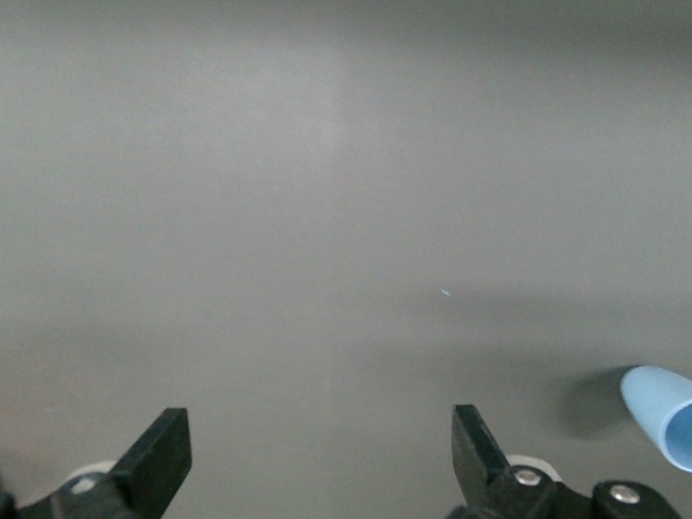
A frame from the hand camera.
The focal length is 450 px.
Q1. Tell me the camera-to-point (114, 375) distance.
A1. approximately 584mm

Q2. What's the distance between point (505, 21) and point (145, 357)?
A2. approximately 574mm

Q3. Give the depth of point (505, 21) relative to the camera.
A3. approximately 467mm

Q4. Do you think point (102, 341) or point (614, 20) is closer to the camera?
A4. point (614, 20)

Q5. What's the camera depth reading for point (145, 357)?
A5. approximately 574mm

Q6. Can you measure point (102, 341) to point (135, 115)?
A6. approximately 287mm

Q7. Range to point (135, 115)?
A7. approximately 524mm

